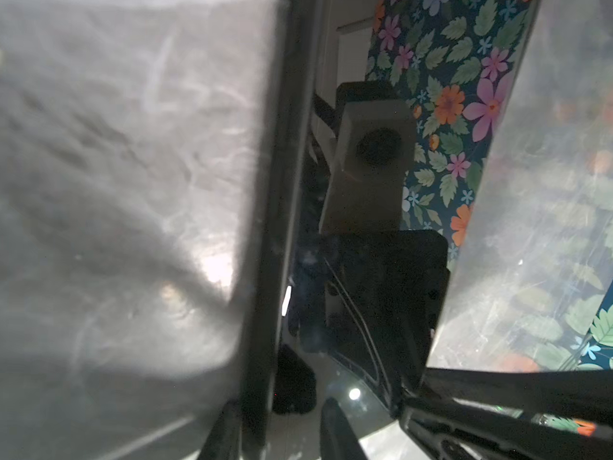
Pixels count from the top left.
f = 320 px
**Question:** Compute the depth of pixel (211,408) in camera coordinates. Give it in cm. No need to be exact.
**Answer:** Estimated at 9 centimetres.

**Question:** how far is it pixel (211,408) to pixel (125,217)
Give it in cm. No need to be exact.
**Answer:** They're about 6 centimetres apart.

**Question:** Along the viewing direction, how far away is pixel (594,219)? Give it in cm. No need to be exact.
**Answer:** It's about 31 centimetres away.

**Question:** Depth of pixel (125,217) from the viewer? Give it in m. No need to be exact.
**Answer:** The depth is 0.06 metres.

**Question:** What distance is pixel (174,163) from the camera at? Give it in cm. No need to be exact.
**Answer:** Depth: 6 centimetres.

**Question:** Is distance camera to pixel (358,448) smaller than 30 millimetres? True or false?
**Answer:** False.

